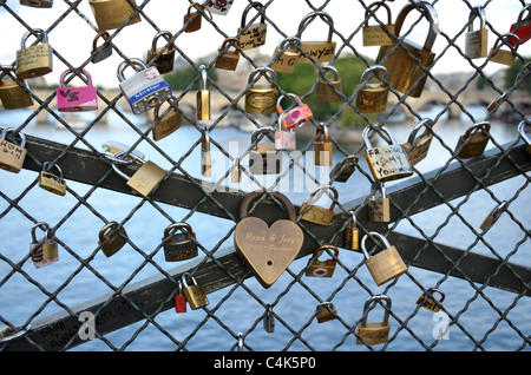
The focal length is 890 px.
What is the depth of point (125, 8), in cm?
97.2
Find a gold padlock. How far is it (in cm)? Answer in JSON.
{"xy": [384, 261], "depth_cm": 106.0}
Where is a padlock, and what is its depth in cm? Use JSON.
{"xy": [143, 86], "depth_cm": 95.9}
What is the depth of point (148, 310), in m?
1.059
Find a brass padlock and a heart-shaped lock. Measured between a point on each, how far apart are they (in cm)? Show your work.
Brass padlock: pixel (386, 158), depth ~ 103.7 cm
Heart-shaped lock: pixel (267, 241), depth ~ 104.8 cm
Offset in the image plane ~ 17.0 cm
Depth offset = 104.8 - 103.7 = 1.1 cm
Distance = sqrt(offset in the image plane**2 + depth offset**2) = sqrt(17.0**2 + 1.1**2) = 17.0 cm
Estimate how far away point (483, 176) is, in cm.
114.6
